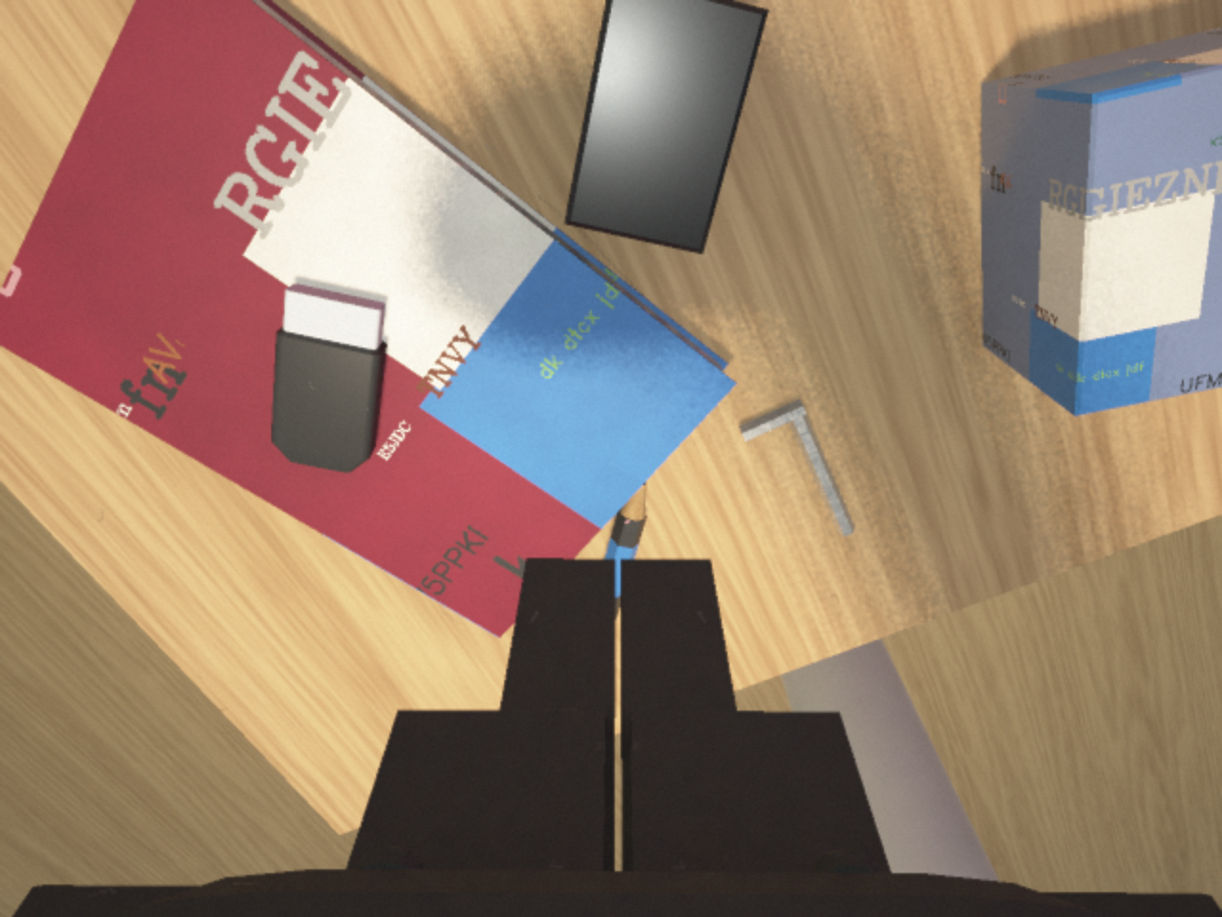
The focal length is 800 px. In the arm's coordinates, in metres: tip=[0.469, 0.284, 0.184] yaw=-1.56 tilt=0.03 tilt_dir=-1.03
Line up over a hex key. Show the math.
Hex key: pixel (810, 455)
Where the gripper would land: (607, 348)
Offset right in the image: about 0.064 m
Offset up in the image: about -0.040 m
Image right, in the arm's axes = (cos(yaw), sin(yaw)) = (cos(-1.56), sin(-1.56)) = (0.011, -1.000)
Image up, in the arm's axes = (-sin(yaw), cos(yaw)) = (1.000, 0.011)
Move = offset right * image right + offset up * image up = 0.064 * (0.011, -1.000) + (-0.040) * (1.000, 0.011) = (-0.039, -0.064) m
New position = tip + move = (0.469, 0.284) + (-0.039, -0.064) = (0.430, 0.220) m
Length of the move = sqrt((-0.039)^2 + (-0.064)^2) = 0.075 m
Lined up already (within 0.02 m)? 0.075 >= 0.02, so no
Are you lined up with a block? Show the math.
Block: pixel (663, 117)
Where the gripper would land: (607, 348)
Offset right in the image: about 0.013 m
Offset up in the image: about 0.059 m
Image right, in the arm's axes = (cos(yaw), sin(yaw)) = (cos(-1.56), sin(-1.56)) = (0.011, -1.000)
Image up, in the arm's axes = (-sin(yaw), cos(yaw)) = (1.000, 0.011)
Move = offset right * image right + offset up * image up = 0.013 * (0.011, -1.000) + 0.059 * (1.000, 0.011) = (0.059, -0.012) m
New position = tip + move = (0.469, 0.284) + (0.059, -0.012) = (0.528, 0.272) m
Length of the move = sqrt(0.059^2 + (-0.012)^2) = 0.060 m
Lined up (within 0.02 m)? 0.060 >= 0.02, so no
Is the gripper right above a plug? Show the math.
Plug: pixel (327, 379)
Where the gripper would land: (607, 348)
Offset right in the image: about -0.074 m
Offset up in the image: about -0.004 m
Image right, in the arm's axes = (cos(yaw), sin(yaw)) = (cos(-1.56), sin(-1.56)) = (0.011, -1.000)
Image up, in the arm's axes = (-sin(yaw), cos(yaw)) = (1.000, 0.011)
Move = offset right * image right + offset up * image up = -0.074 * (0.011, -1.000) + (-0.004) * (1.000, 0.011) = (-0.005, 0.074) m
New position = tip + move = (0.469, 0.284) + (-0.005, 0.074) = (0.464, 0.358) m
Length of the move = sqrt((-0.005)^2 + 0.074^2) = 0.074 m
Lined up (within 0.02 m)? 0.074 >= 0.02, so no
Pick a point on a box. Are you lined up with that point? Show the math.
Box: pixel (1106, 224)
Where the gripper would land: (607, 348)
Offset right in the image: about 0.106 m
Offset up in the image: about 0.040 m
Image right, in the arm's axes = (cos(yaw), sin(yaw)) = (cos(-1.56), sin(-1.56)) = (0.011, -1.000)
Image up, in the arm's axes = (-sin(yaw), cos(yaw)) = (1.000, 0.011)
Move = offset right * image right + offset up * image up = 0.106 * (0.011, -1.000) + 0.040 * (1.000, 0.011) = (0.041, -0.106) m
New position = tip + move = (0.469, 0.284) + (0.041, -0.106) = (0.510, 0.178) m
Length of the move = sqrt(0.041^2 + (-0.106)^2) = 0.114 m
Lined up (within 0.02 m)? 0.114 >= 0.02, so no
